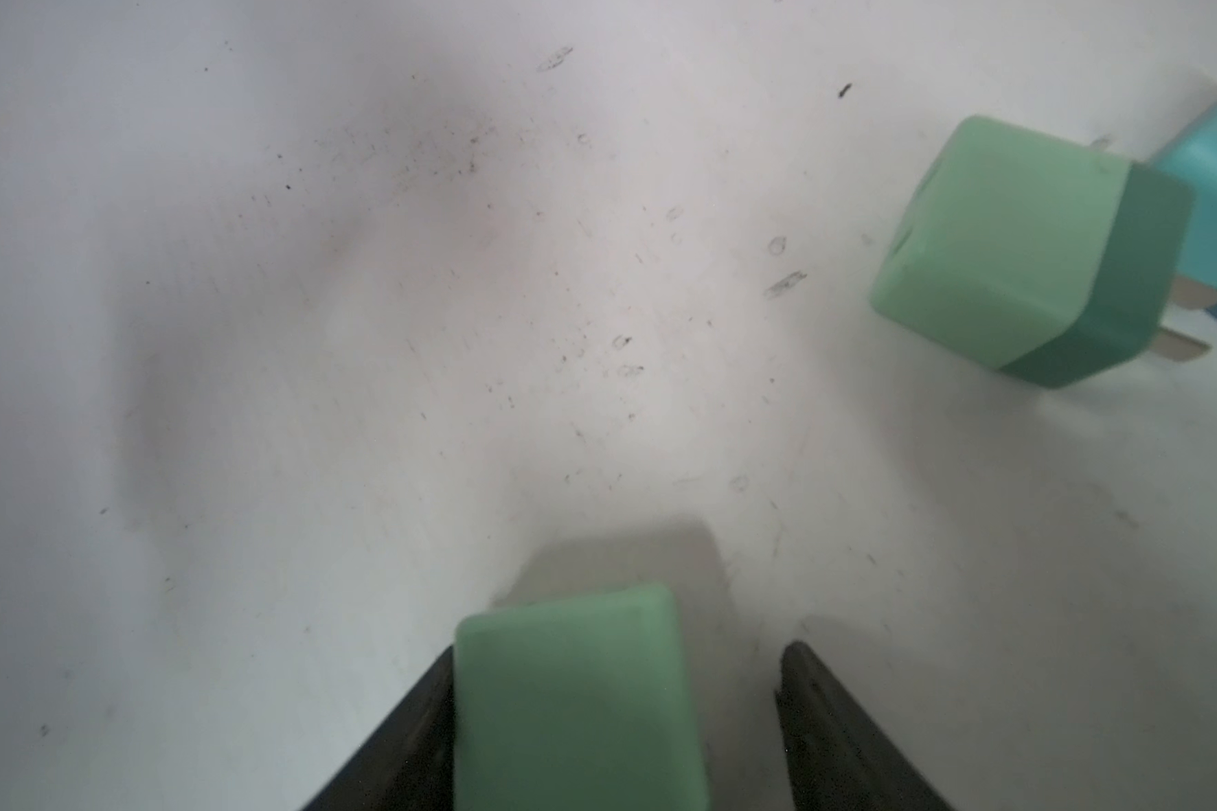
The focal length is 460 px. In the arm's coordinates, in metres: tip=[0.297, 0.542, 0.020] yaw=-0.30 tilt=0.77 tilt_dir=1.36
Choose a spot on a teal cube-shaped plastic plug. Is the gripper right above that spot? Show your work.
Teal cube-shaped plastic plug: pixel (1028, 270)
Where the gripper would land: (623, 659)
Error right in the image ≈ 0.081 m
Error up in the image ≈ 0.069 m
Image right, in the arm's axes = (cos(yaw), sin(yaw)) = (cos(-0.30), sin(-0.30)) = (0.955, -0.296)
Image up, in the arm's axes = (-sin(yaw), cos(yaw)) = (0.296, 0.955)
Move = error right × image right + error up × image up = 0.081 × (0.955, -0.296) + 0.069 × (0.296, 0.955) = (0.098, 0.042) m
New position = tip + move = (0.297, 0.542) + (0.098, 0.042) = (0.395, 0.584) m
Length of the move = √(0.098² + 0.042²) = 0.107 m
Lined up (within 0.02 m)? 0.107 ≥ 0.02, so no
